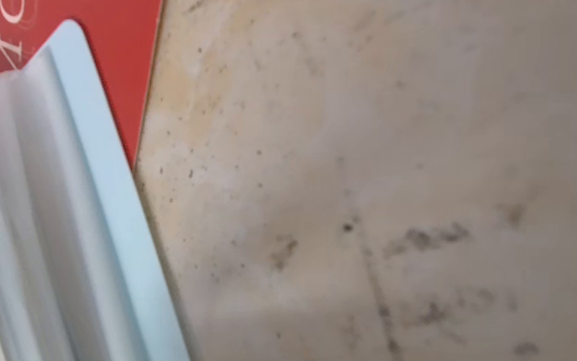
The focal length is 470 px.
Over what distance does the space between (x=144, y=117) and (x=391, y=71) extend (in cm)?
5.2

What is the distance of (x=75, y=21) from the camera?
0.342ft

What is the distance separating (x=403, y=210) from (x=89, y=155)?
7.0 centimetres

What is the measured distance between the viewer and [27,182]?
0.11 metres

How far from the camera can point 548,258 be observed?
2.80 inches

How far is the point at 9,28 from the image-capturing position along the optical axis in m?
0.12

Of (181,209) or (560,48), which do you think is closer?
(560,48)

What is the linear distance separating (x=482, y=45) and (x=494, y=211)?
0.069 feet

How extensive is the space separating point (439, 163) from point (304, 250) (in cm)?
2.6

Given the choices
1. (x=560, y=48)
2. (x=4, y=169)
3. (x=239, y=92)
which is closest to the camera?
(x=560, y=48)

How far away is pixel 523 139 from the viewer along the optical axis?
0.07 metres

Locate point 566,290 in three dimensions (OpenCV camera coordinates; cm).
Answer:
(3.5, 1.4, 7.1)

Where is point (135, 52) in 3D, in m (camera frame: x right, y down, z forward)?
(-0.034, -0.026, 0.098)

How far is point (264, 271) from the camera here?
9.1 centimetres

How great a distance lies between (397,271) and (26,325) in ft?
0.33

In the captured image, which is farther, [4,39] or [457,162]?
[4,39]

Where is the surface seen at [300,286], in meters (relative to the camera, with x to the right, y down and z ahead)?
(0.001, 0.018, 0.088)

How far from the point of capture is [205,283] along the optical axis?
9.8 centimetres

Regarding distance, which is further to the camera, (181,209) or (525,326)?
(181,209)

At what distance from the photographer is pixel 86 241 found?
105mm

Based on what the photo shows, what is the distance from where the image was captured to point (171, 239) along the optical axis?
10.0cm

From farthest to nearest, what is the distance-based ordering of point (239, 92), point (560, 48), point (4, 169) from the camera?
point (4, 169) > point (239, 92) > point (560, 48)
